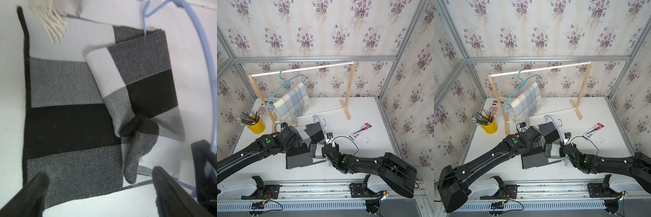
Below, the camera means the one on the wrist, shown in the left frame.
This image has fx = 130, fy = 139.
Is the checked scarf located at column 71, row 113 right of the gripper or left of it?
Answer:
It's left for the checked scarf located at column 71, row 113.
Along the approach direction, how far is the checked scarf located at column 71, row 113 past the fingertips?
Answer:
It's 12.5 cm.
